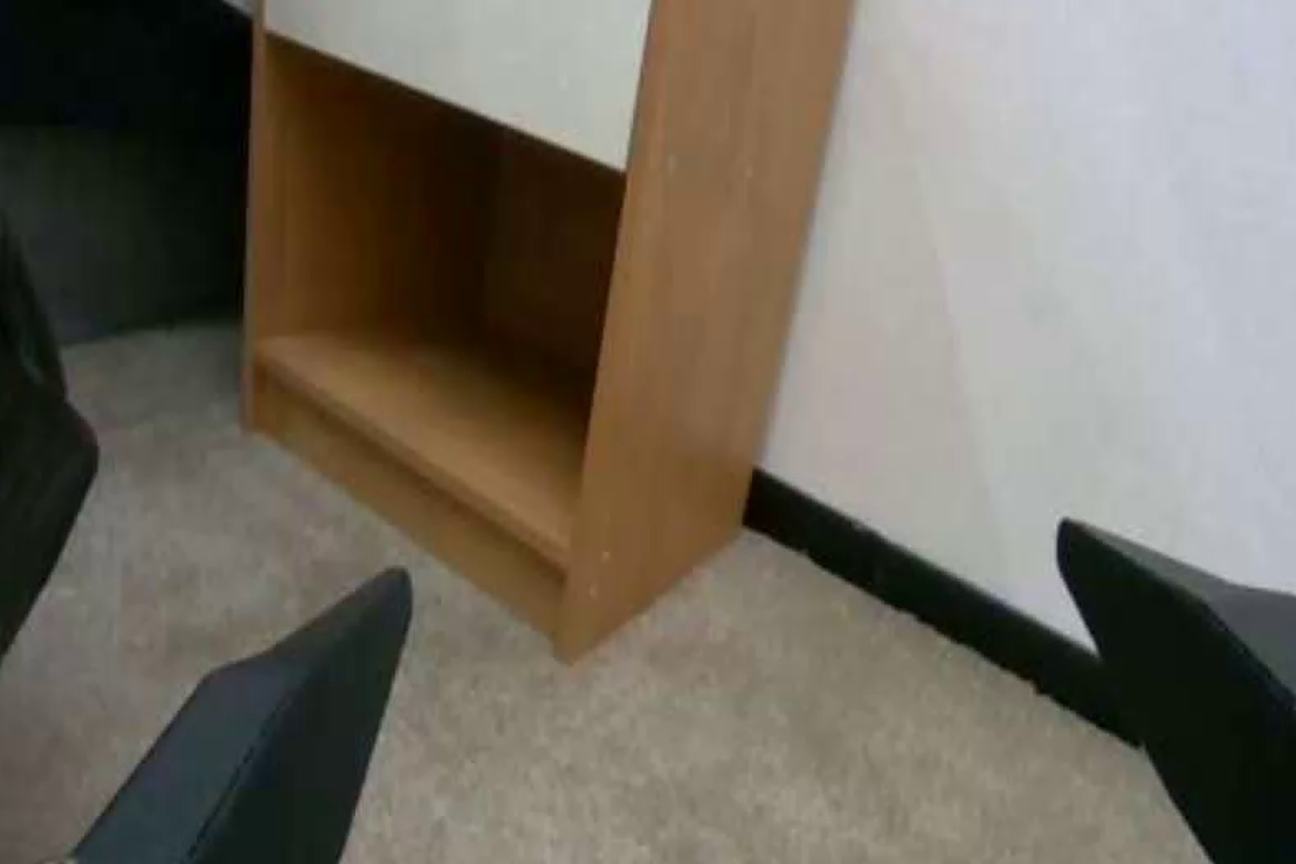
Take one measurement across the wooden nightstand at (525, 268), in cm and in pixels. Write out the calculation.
Real size ~ 49.6 cm
Opposite edges: (250, 259), (795, 278)
Apparent size = sqrt((795 - 250)**2 + (278 - 259)**2) = 545 px
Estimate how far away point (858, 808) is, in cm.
57.2
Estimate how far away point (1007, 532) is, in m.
0.758
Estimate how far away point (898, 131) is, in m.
0.751
